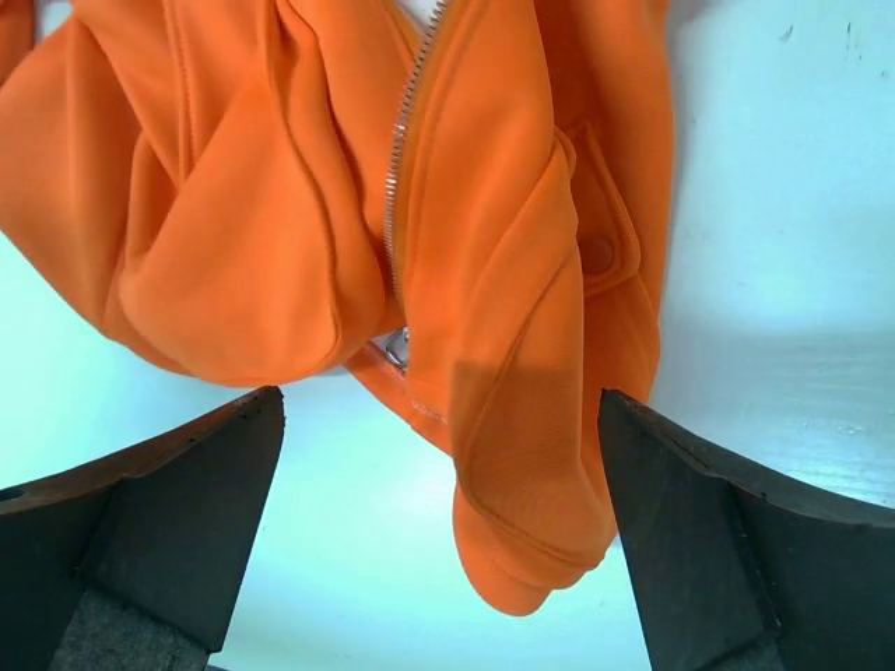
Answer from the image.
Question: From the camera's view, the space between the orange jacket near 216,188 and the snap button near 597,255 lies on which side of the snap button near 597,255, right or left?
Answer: left

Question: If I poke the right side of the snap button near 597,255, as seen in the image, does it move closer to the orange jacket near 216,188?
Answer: yes

